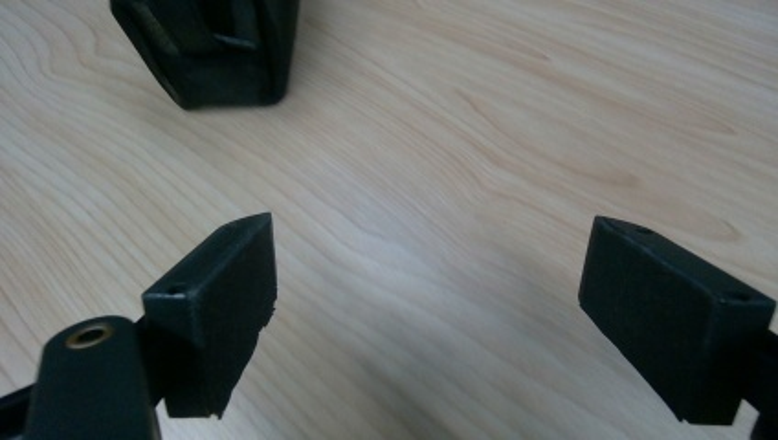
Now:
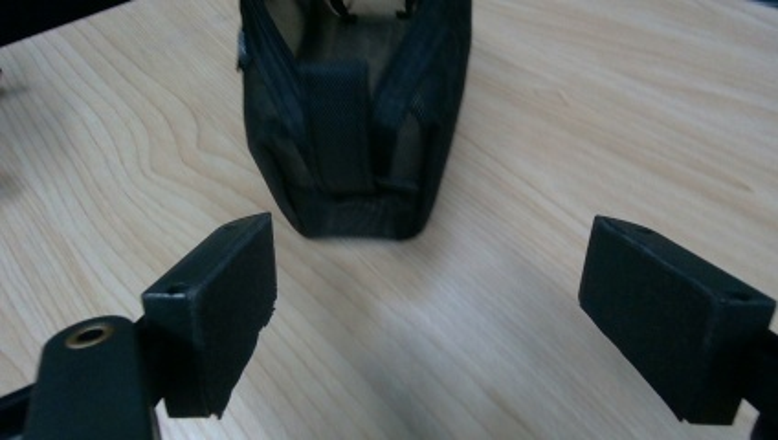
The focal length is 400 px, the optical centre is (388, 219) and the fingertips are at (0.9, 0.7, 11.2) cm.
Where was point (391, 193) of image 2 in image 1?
[239, 54]
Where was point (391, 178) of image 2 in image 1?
[235, 37]
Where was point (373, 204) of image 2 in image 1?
[229, 68]
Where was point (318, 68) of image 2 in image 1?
out of view
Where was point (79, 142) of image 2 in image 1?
out of view
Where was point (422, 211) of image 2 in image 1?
[277, 79]
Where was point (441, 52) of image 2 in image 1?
out of view
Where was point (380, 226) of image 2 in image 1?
[242, 92]
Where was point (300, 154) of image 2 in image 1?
[151, 13]
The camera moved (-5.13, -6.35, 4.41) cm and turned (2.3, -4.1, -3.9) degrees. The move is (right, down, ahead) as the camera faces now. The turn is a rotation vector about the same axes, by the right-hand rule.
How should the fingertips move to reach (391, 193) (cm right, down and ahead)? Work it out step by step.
Same point in image 1: (239, 54)
Lens distortion: small
Corrected for the turn = (239, 54) rotated by (-2.3, 4.1, 3.9) degrees = (283, 68)
Parallax in y = 68 - 193 = -125 px
Pixels from centre = 68 - 219 = -151 px
Depth = (focal length * move down - pixels from centre * move ahead) / parallax = (400 * (-6.35) - (-151) * 4.41) / (-125) = (-2540 - (-665.91)) / (-125) = -1874.09 / (-125) = 15.0 cm
Right of the camera = (x - centre x) * depth / focal length = (391 - 388) * 15.0 / 400 = 0.1 cm
Down from the camera = (y - centre y) * depth / focal length = (193 - 219) * 15.0 / 400 = -1.0 cm
From the fingertips = (right, down, depth) - fingertips = (0.1, -1.0, 15.0) - (0.9, 0.7, 11.2) = (-0.8, -1.7, 3.8) cm
Between the fingers? no
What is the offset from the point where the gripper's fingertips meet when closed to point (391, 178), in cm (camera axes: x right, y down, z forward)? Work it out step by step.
Same point in image 1: (235, 37)
Lens distortion: small
Corrected for the turn = (235, 37) rotated by (-2.3, 4.1, 3.9) degrees = (281, 51)
Parallax in y = 51 - 178 = -127 px
Pixels from centre = 51 - 219 = -168 px
Depth = (focal length * move down - pixels from centre * move ahead) / parallax = (400 * (-6.35) - (-168) * 4.41) / (-127) = (-2540 - (-740.88)) / (-127) = -1799.12 / (-127) = 14.2 cm
Right of the camera = (x - centre x) * depth / focal length = (391 - 388) * 14.2 / 400 = 0.1 cm
Down from the camera = (y - centre y) * depth / focal length = (178 - 219) * 14.2 / 400 = -1.5 cm
From the fingertips = (right, down, depth) - fingertips = (0.1, -1.5, 14.2) - (0.9, 0.7, 11.2) = (-0.8, -2.2, 3.0) cm
Between the fingers? no
